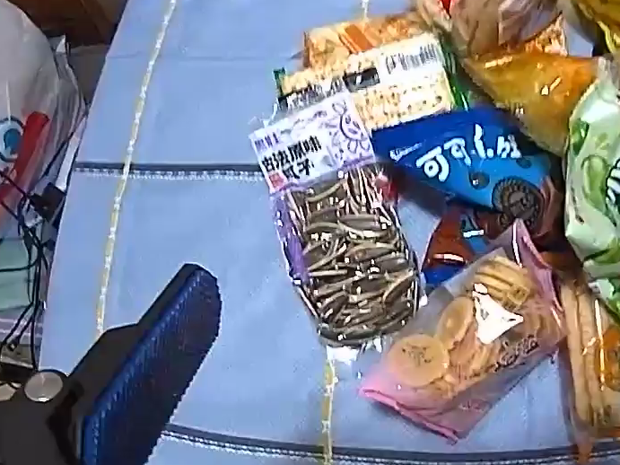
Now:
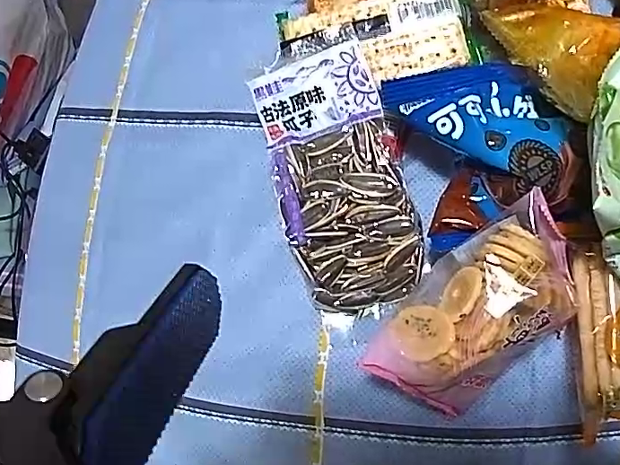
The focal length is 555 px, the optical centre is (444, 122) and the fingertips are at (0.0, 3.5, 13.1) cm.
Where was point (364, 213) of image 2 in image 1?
[361, 251]
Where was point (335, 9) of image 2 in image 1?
[328, 63]
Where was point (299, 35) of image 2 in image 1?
[294, 89]
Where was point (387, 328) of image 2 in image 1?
[385, 357]
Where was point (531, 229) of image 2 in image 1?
[516, 260]
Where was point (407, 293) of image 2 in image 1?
[406, 325]
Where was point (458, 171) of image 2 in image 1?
[448, 210]
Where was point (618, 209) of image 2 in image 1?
[591, 235]
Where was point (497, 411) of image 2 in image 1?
[496, 435]
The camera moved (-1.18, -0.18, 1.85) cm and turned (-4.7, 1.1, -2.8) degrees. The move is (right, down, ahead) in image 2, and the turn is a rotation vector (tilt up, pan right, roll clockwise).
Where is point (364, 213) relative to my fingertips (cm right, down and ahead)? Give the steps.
In image 1: (361, 251)
Lens distortion: small
Corrected for the turn = (361, 251) rotated by (4.7, -1.1, 2.8) degrees = (346, 200)
Disparity in x = 346 − 364 = -18 px
Pixels from centre = 346 − 444 = -98 px
Depth = (focal length × move right − pixels from centre × move ahead) / disparity = (555 × (-1.18) − (-98) × 1.85) / (-18) = (-654.9 − (-181.3)) / (-18) = -473.6 / (-18) = 26.3 cm
Right of the camera = (x − centre x) × depth / focal length = (364 − 444) × 26.3 / 555 = -3.8 cm
Down from the camera = (y − centre y) × depth / focal length = (213 − 122) × 26.3 / 555 = 4.3 cm
From the fingertips = (right, down, depth) − fingertips = (-3.8, 4.3, 26.3) − (0.0, 3.5, 13.1) = (-3.8, 0.8, 13.2) cm
If I closed now, would that point be between the fingertips? no
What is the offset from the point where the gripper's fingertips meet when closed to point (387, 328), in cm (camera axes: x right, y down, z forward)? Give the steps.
In image 1: (385, 357)
Lens distortion: too large to triangulate
Depth by eye ≈ 22.3 cm
Right of the camera ≈ -2.4 cm
Down from the camera ≈ 8.7 cm
From the fingertips = (right, down, depth) − fingertips = (-2.4, 8.7, 22.3) − (0.0, 3.5, 13.1) = (-2.4, 5.2, 9.2) cm
If I closed now, would that point be between the fingertips? no
